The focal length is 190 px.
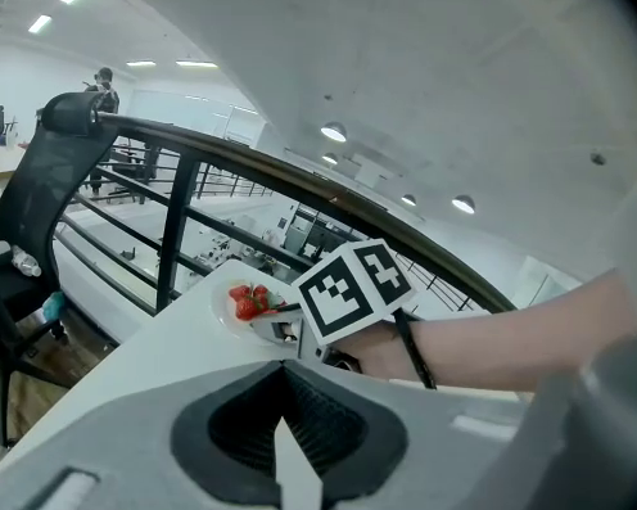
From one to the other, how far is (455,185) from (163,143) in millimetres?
6485

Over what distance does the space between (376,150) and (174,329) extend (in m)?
6.38

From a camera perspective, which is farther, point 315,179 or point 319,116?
point 319,116

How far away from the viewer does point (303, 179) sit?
0.48 metres

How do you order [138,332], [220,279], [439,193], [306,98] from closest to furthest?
[138,332], [220,279], [306,98], [439,193]

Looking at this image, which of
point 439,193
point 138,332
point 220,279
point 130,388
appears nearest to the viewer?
point 130,388

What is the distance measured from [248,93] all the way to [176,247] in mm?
3677

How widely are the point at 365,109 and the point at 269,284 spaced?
494.7 cm

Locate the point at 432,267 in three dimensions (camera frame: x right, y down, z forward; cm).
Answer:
(34.0, 3.4, 55.3)

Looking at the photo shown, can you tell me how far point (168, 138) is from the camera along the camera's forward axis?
0.44m

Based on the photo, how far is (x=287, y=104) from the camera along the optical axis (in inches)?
156.04

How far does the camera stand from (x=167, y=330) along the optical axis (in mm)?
183

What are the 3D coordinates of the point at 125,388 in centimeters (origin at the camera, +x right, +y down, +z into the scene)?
(-17.6, 12.6, 10.1)

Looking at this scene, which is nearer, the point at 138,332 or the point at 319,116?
the point at 138,332

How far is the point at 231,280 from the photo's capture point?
32.5cm

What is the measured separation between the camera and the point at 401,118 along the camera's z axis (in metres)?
3.67

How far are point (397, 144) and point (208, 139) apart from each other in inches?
215.33

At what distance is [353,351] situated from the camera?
0.18m

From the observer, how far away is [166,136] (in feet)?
1.42

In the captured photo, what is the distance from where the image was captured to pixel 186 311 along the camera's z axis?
0.23 meters

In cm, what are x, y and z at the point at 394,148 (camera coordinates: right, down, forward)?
(211.5, -285.7, 488.9)

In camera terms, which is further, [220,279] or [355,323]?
[220,279]
